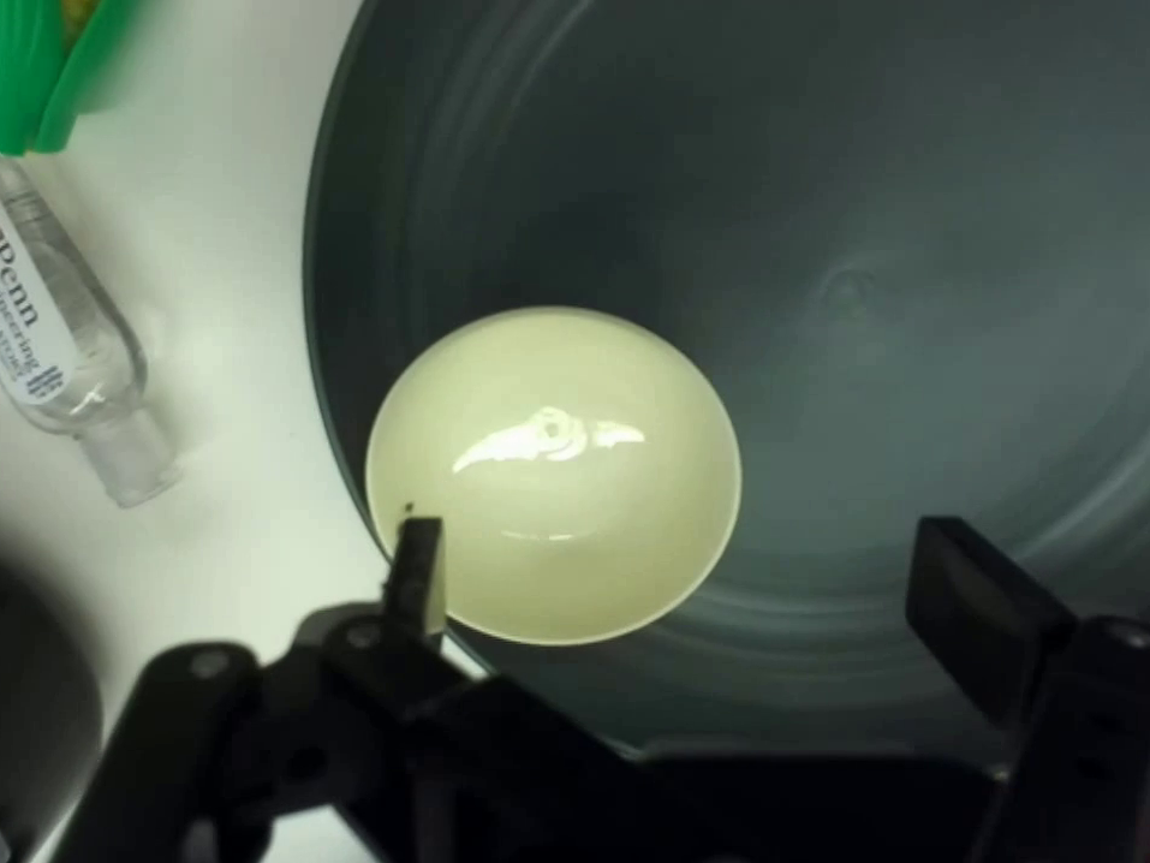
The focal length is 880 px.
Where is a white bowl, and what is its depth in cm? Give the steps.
Position in the image: (556, 468)
Edge pixels: (429, 347), (683, 601)
Span in the image = √((683 − 429)² + (601 − 347)²) = 359 px
Actual span ≈ 7.8 cm
Depth = focal length × actual span ÷ span in the image = 880 × 7.8 ÷ 359 = 19.1 cm
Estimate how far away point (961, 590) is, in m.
0.142
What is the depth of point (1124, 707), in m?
0.094
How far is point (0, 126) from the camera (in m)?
0.180
